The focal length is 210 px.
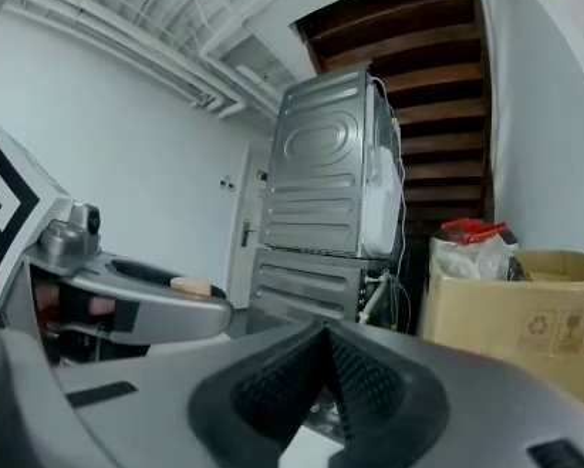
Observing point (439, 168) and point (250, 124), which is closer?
point (439, 168)

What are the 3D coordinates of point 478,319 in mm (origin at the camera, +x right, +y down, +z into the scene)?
(286, 142, 254)

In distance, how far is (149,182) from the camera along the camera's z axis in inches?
70.18

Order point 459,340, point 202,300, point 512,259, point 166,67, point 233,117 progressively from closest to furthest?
point 202,300, point 459,340, point 512,259, point 166,67, point 233,117

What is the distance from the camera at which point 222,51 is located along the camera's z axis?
139.8cm

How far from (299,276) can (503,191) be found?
1.85 metres

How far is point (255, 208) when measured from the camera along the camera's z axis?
8.959 ft

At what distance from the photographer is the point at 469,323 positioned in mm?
263

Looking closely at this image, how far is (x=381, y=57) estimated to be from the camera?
44.18 inches

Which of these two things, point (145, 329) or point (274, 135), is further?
point (274, 135)

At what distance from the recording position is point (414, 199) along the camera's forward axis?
1.90 meters

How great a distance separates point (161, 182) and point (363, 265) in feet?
6.45

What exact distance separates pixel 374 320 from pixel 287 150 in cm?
77.7

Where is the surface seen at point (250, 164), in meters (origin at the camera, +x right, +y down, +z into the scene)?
(-0.533, -0.870, 2.629)

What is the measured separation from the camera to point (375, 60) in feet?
3.80

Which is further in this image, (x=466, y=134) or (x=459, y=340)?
(x=466, y=134)

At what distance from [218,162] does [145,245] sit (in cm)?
112.5

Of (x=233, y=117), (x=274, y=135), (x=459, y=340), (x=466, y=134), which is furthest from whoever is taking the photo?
(x=233, y=117)

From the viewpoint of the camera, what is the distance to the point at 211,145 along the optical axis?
2.19m

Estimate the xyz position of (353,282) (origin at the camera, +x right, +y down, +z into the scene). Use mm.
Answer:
(196, 160, 674)

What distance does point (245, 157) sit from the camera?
2.54 m

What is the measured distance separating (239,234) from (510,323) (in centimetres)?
254.1

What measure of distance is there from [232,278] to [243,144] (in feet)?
5.29
